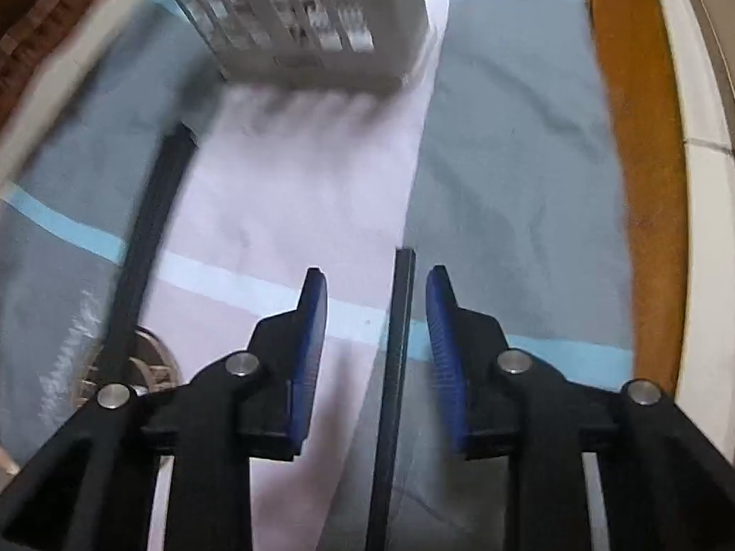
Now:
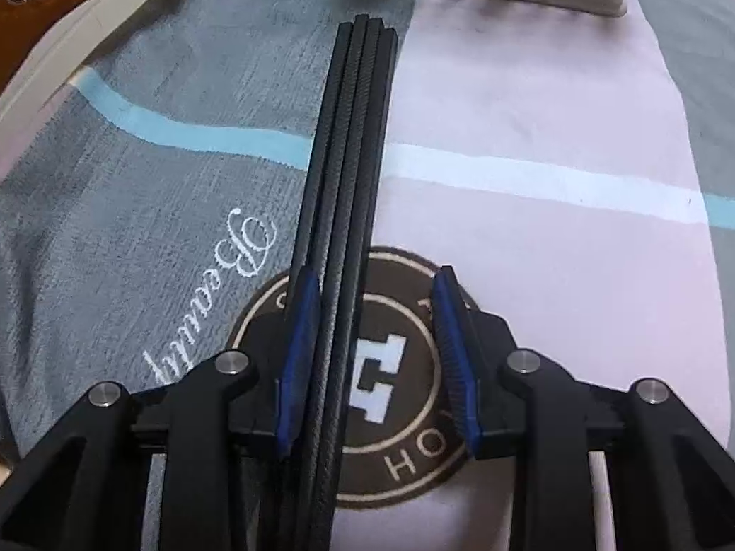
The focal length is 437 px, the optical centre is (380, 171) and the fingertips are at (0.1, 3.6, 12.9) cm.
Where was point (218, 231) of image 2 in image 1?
[79, 305]
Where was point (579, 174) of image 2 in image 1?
[270, 287]
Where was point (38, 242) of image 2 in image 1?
out of view
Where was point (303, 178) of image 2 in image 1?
[118, 273]
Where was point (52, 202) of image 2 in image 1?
[1, 279]
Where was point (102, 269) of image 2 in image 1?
[29, 323]
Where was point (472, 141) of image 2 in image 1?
[209, 252]
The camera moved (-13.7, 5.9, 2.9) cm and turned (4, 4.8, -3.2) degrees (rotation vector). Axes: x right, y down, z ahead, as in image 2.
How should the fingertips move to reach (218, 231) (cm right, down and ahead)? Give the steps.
Match in image 1: (79, 305)
Lens distortion: too large to triangulate
Estimated depth: about 15.0 cm
Right of the camera: about -5.9 cm
Down from the camera: about 2.2 cm
Offset = (right, down, depth) - fingertips = (-5.9, 2.2, 15.0) - (0.1, 3.6, 12.9) = (-6.0, -1.4, 2.1) cm
Is that point where the fingertips would close? no
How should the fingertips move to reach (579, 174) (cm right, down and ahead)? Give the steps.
Match in image 1: (270, 287)
Lens distortion: large, but it has little effect on this depth
With the camera's turn undone = (270, 287) rotated by (-4, -4.8, 3.2) degrees = (220, 316)
Parallax in x = 220 - 579 = -359 px
Pixels from centre = 220 - 380 = -160 px
Depth = (focal length * move right - pixels from centre * move ahead) / parallax = (437 * (-13.7) - (-160) * 2.9) / (-359) = (-5986.9 - (-464)) / (-359) = -5522.9 / (-359) = 15.4 cm
Right of the camera: about 7.5 cm
Down from the camera: about 0.1 cm
Offset = (right, down, depth) - fingertips = (7.5, 0.1, 15.4) - (0.1, 3.6, 12.9) = (7.4, -3.5, 2.5) cm
Is that point where the fingertips would close? no
